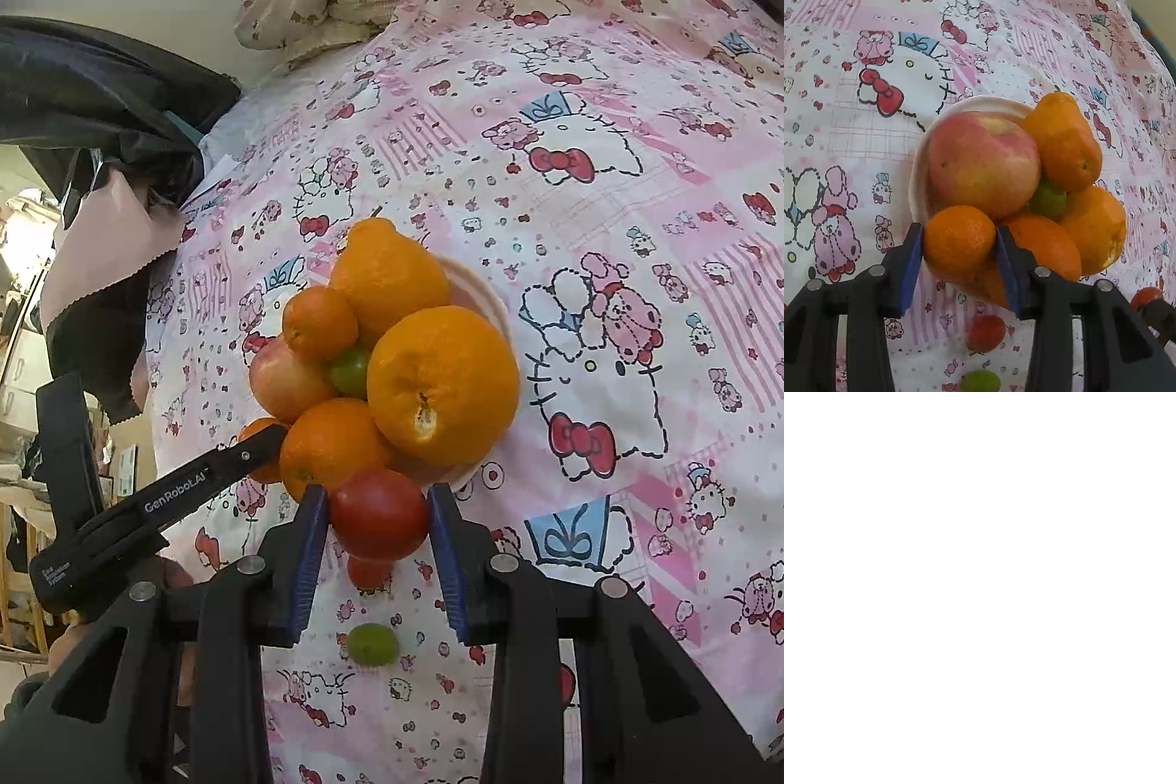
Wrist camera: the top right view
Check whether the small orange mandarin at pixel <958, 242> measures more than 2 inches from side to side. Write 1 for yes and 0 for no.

0

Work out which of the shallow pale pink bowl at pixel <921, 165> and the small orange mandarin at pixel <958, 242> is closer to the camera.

the small orange mandarin

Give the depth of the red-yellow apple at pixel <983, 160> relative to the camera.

roughly 12.1 centimetres

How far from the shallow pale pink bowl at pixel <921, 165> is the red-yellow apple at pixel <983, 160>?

roughly 5.4 centimetres

